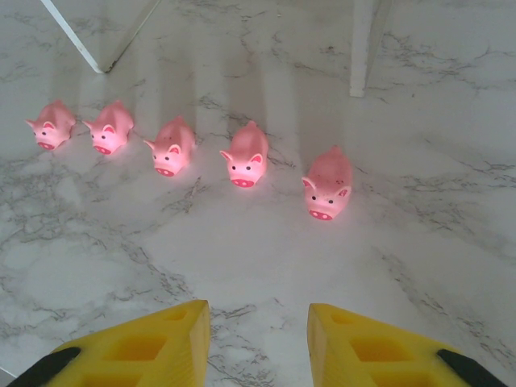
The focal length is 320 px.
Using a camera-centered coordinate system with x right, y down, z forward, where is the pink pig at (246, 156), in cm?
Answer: (-0.8, -2.9, 23.4)
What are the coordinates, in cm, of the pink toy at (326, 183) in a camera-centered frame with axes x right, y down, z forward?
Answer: (4.6, -0.8, 20.9)
